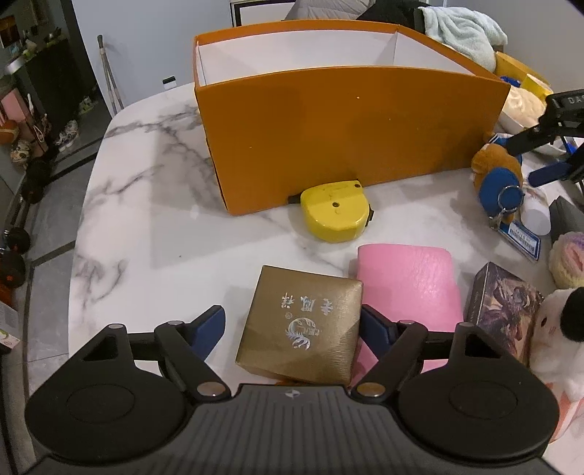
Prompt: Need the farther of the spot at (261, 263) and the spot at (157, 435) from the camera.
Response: the spot at (261, 263)

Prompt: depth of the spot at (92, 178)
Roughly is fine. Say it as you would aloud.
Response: twenty-eight centimetres

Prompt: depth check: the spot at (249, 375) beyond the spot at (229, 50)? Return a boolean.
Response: false

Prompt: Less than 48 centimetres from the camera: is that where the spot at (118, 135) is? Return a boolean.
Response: true

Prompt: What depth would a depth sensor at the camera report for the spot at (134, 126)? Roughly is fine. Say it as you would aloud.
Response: thirty-four centimetres

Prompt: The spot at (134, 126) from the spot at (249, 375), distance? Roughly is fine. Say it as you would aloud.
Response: thirty-nine centimetres

